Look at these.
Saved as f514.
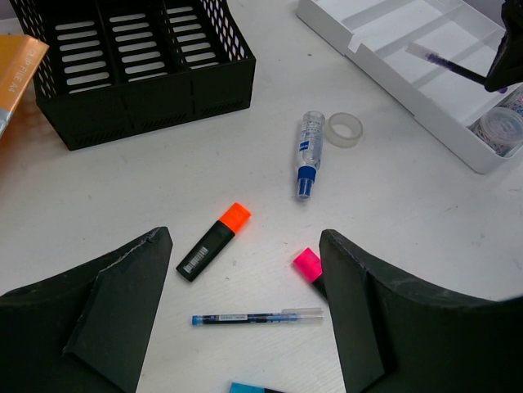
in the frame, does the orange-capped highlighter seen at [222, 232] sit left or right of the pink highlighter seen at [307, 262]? left
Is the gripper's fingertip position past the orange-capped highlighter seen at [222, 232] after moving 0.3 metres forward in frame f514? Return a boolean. true
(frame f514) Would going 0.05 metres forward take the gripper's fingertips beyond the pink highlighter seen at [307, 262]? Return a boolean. false
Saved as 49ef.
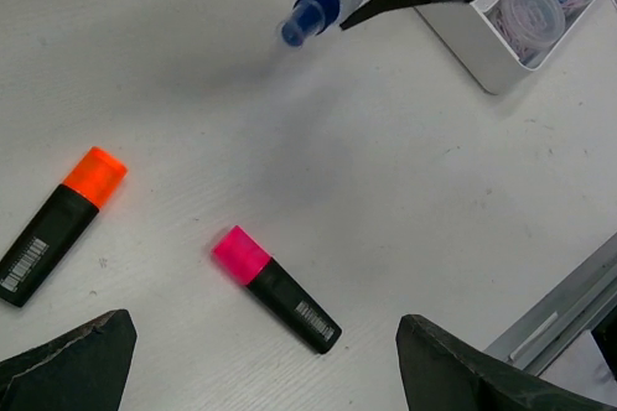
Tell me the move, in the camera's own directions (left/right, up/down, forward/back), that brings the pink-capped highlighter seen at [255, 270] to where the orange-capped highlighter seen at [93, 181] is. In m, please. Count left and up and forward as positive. (0.096, 0.053, -0.027)
